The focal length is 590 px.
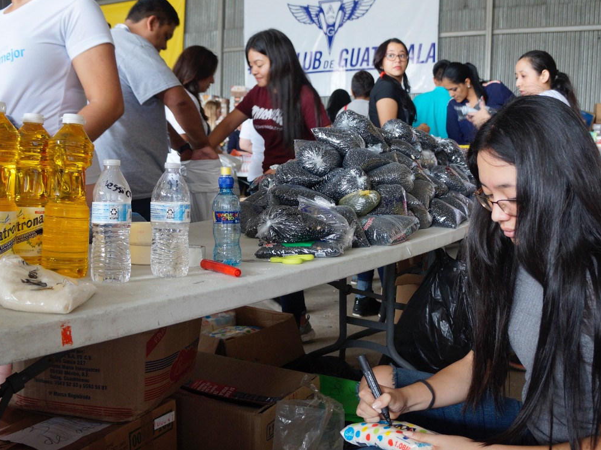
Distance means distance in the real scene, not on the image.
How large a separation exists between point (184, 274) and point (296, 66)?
5.65 feet

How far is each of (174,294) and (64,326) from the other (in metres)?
0.23

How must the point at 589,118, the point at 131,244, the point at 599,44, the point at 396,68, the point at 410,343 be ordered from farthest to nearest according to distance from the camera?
1. the point at 599,44
2. the point at 589,118
3. the point at 396,68
4. the point at 410,343
5. the point at 131,244

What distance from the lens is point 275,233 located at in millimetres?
1636

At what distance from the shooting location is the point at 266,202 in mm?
1977

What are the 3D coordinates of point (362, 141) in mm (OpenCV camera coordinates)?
(231, -311, 2180)

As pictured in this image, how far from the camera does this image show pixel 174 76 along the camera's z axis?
7.98 ft

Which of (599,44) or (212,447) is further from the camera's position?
(599,44)

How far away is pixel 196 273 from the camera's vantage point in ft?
4.26

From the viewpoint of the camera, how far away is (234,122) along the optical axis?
306 cm

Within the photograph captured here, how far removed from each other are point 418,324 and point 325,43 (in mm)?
8889

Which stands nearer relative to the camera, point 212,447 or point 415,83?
point 212,447

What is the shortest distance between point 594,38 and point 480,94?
5.42 metres

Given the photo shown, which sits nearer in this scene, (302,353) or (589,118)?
(302,353)

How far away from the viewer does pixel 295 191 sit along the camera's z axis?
6.17ft

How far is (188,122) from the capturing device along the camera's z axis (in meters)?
2.46

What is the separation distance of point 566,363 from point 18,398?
1.22 metres

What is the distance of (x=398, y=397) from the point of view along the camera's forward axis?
4.07 ft

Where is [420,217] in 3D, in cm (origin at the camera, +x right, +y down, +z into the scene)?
(43, -3, 210)

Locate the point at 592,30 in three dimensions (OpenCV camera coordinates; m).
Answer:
(4.34, -2.89, 8.60)

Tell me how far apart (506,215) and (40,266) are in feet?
2.77

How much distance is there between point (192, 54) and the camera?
3.33m

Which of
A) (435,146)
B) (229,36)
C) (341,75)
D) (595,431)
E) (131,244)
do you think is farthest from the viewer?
(229,36)
